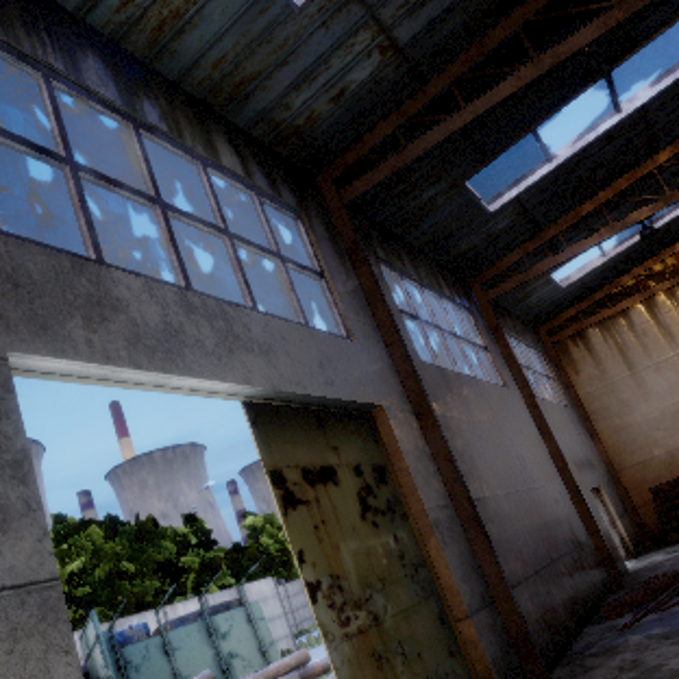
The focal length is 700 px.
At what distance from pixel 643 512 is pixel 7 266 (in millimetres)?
22922

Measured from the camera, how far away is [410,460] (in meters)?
8.85

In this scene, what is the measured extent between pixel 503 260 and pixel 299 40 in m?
10.5

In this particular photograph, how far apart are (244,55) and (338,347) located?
11.9 ft

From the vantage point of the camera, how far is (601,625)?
11858mm

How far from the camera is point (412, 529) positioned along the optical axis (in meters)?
8.43

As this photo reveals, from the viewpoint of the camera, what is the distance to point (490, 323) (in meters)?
17.8

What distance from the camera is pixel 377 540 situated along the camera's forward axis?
7.50 meters

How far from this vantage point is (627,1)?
9382 mm

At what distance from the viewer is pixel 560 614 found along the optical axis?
1123cm

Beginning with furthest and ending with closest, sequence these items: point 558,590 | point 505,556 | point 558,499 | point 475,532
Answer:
1. point 558,499
2. point 558,590
3. point 505,556
4. point 475,532

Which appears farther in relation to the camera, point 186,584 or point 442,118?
point 186,584

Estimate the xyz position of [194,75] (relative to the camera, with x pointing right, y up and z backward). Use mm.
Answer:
(-1727, 3073, -8235)

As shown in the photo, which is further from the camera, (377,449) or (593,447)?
(593,447)

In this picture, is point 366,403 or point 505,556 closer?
point 366,403

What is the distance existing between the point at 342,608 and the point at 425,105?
23.9 ft

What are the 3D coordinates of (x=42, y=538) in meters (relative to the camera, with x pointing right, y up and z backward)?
(-1.62, -1.09, -3.60)

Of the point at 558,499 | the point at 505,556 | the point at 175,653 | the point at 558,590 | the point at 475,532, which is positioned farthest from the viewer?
the point at 175,653

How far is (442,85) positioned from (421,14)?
1.33 meters

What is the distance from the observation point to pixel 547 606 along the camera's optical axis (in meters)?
10.9

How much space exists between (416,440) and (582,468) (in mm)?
11780

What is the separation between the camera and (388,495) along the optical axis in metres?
8.32

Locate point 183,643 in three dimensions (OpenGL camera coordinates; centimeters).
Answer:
(-478, -931, -2039)
